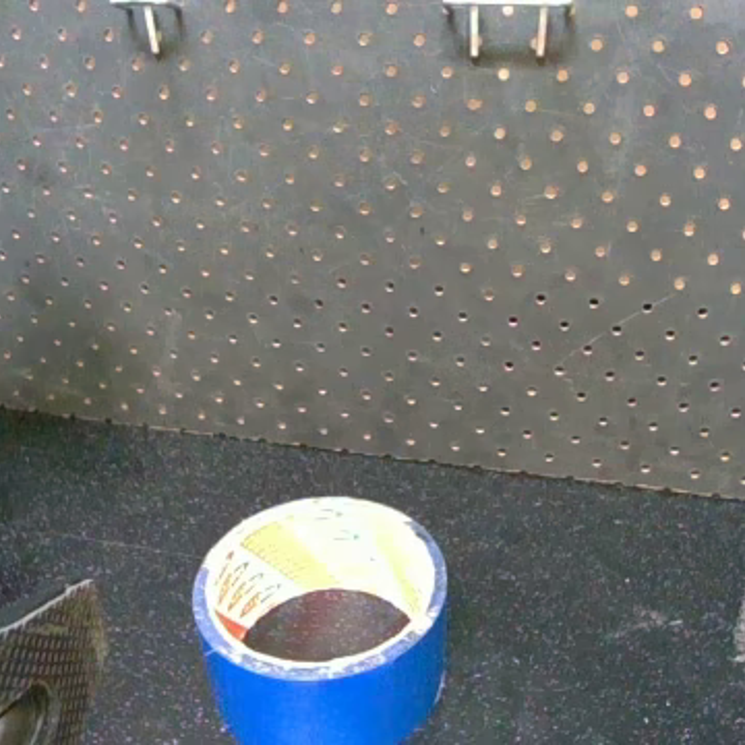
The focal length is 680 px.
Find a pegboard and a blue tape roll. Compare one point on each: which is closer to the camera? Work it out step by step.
Pegboard: pixel (677, 259), depth ≈ 31.8 cm
Blue tape roll: pixel (354, 700), depth ≈ 22.4 cm
Depths: 22.4 < 31.8
Closer: blue tape roll
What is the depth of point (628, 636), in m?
0.287
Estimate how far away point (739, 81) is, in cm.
28.2
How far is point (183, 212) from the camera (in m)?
0.359
